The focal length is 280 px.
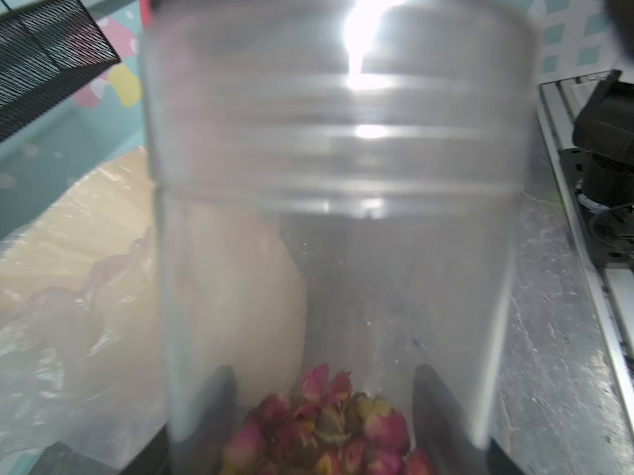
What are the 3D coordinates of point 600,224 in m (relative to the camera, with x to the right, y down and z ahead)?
(0.339, -0.014, 0.327)

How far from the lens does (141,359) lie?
15.8cm

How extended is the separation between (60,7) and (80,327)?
17.90 inches

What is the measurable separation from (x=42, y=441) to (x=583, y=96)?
0.794 meters

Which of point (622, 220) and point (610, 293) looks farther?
point (622, 220)

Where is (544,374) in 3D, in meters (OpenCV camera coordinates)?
(0.224, 0.126, 0.275)

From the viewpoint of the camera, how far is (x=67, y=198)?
1.018 feet

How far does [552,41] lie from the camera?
50.1 centimetres

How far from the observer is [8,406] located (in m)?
0.140

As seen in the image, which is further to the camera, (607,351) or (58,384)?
(607,351)

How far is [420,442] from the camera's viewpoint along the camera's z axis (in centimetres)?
8.3

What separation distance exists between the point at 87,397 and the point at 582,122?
470 millimetres

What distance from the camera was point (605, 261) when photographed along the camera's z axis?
308mm

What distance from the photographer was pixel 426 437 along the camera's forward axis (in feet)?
0.279

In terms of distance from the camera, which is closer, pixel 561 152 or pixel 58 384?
pixel 58 384

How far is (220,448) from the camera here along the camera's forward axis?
80mm

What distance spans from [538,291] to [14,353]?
443 millimetres
